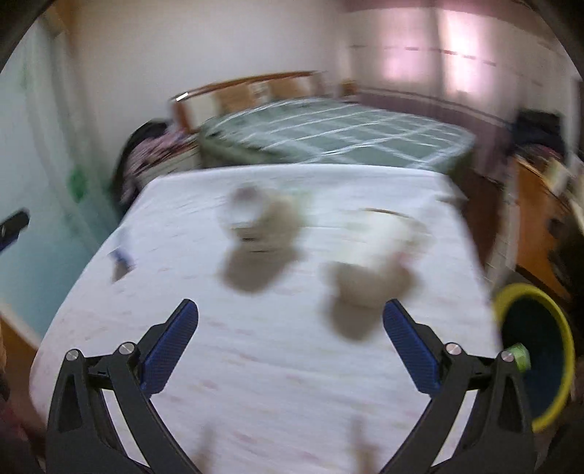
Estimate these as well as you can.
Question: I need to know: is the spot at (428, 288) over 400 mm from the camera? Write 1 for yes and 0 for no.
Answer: 0

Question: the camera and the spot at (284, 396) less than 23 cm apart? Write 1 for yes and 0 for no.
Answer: 1

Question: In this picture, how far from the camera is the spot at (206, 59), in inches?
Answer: about 66.3 in

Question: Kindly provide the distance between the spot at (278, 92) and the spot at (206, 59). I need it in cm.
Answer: about 94.1 cm

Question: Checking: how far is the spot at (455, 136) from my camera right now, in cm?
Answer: about 119.2 cm

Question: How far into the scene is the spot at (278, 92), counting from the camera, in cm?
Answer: about 221.1 cm

